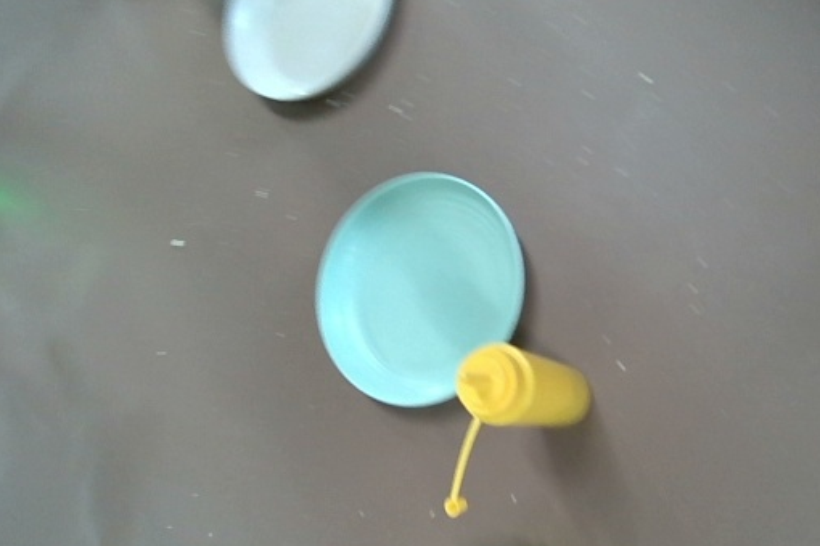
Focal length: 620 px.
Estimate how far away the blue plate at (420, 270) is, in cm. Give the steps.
Actual span ≈ 19.8 cm
Edges: (337, 367), (495, 205)
Span in the image = sqrt((495 - 337)^2 + (367 - 205)^2) = 226 px
Depth = focal length * actual span / span in the image = 620 * 19.8 / 226 = 54.3 cm
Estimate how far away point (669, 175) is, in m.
0.470
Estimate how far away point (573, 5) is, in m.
0.515
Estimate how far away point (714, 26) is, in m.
0.465
